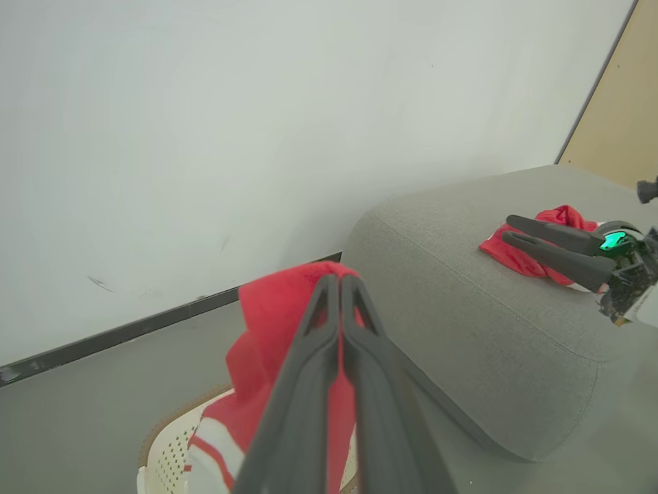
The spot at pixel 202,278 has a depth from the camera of 32.2 inches.
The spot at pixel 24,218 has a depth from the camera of 21.3 inches.
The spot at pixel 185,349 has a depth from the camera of 30.5 inches.
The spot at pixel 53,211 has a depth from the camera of 22.1 inches.
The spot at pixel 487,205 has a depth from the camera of 28.1 inches.
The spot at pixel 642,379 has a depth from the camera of 33.3 inches.
